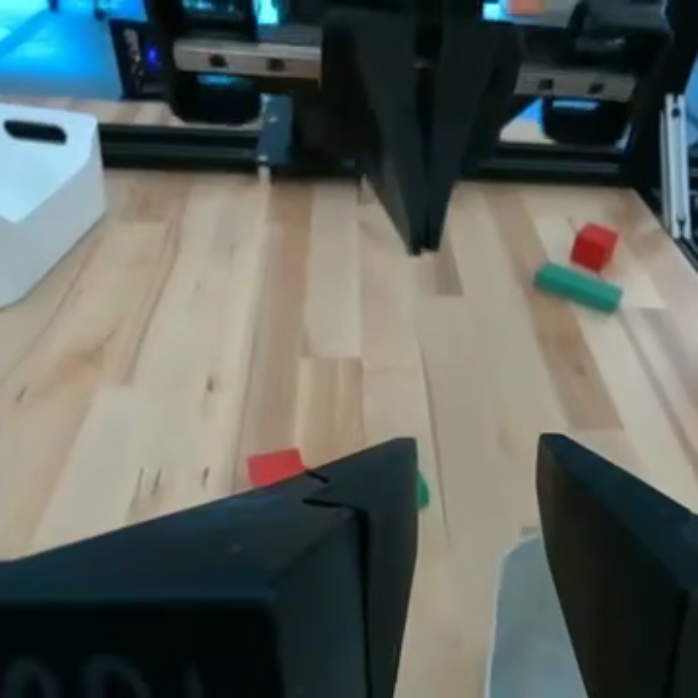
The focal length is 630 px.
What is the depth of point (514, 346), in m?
0.49
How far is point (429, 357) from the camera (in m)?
0.47
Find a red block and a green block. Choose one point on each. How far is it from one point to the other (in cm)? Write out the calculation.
Red block: pixel (596, 241), depth: about 57.6 cm
Green block: pixel (557, 280), depth: about 54.6 cm
Difference in the image plane: about 5.8 cm
Depth difference = 57.6 - 54.6 = 3.0 cm
Straight-line distance = sqrt(difference in the image plane^2 + depth difference^2) = sqrt(5.8^2 + 3.0^2) = 6.5 cm
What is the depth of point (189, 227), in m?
0.58
